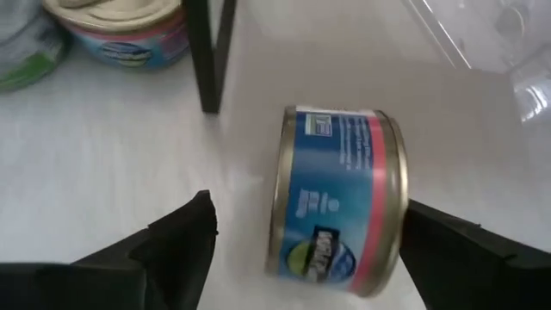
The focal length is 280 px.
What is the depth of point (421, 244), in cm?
8.4
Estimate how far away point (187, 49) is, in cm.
19.5
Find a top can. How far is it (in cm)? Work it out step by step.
Location: (104, 15)
Edge pixels: (57, 16), (169, 16)
Span in pixels = 169 - 57 = 112 px
Real span ≈ 5.9 cm
Depth = focal length · real span / span in pixels = 280 · 5.9 / 112 = 14.8 cm
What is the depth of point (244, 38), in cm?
20.7
